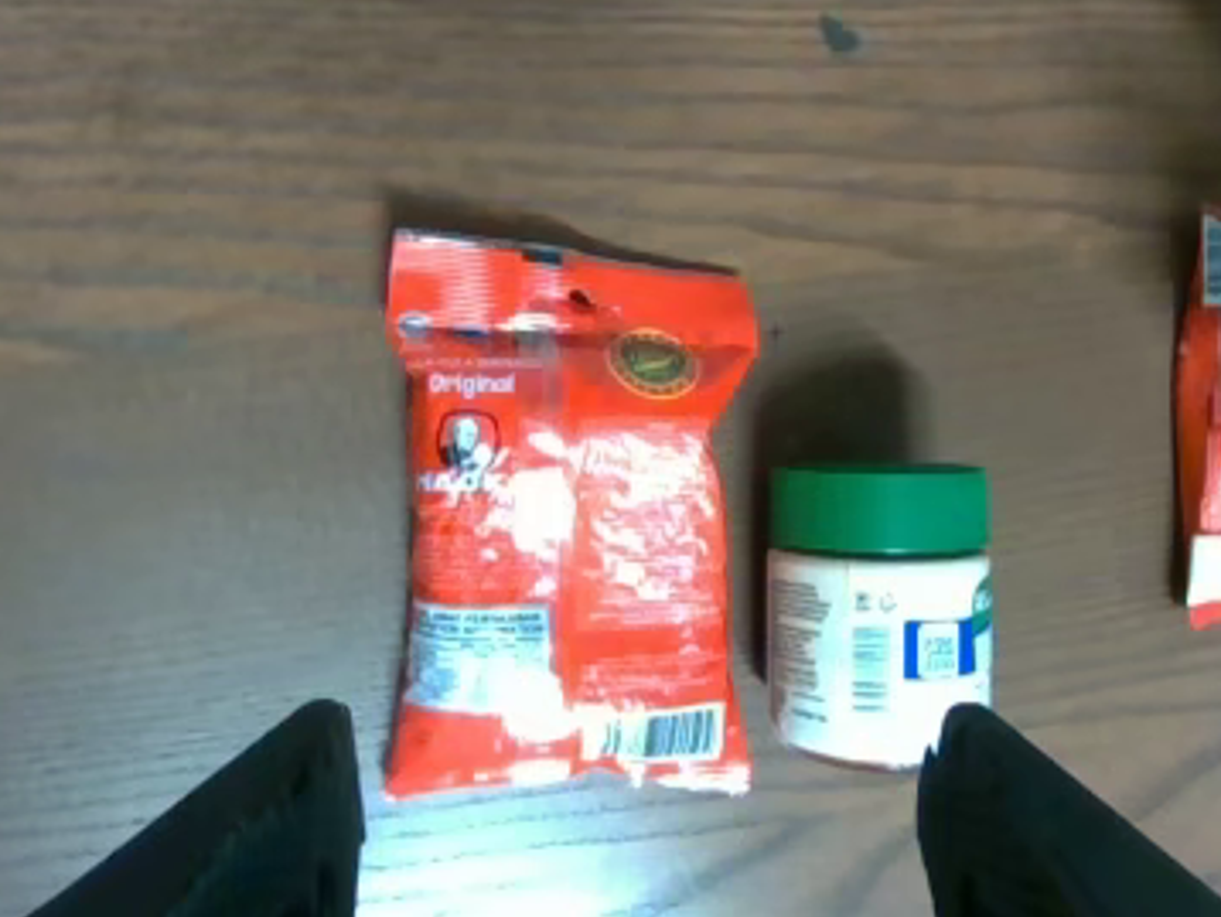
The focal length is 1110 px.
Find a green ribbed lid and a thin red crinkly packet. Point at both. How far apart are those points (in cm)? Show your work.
Green ribbed lid: pixel (847, 509), depth ≈ 31.7 cm
Thin red crinkly packet: pixel (574, 352), depth ≈ 32.7 cm
Gap in the image plane ≈ 9.0 cm
Depth gap = 32.7 − 31.7 = 1.0 cm
Total distance = √(gap in the image plane² + depth gap²) = √(9.0² + 1.0²) = 9.1 cm
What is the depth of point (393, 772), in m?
0.325
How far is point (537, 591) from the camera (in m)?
0.318
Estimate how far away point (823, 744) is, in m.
0.315
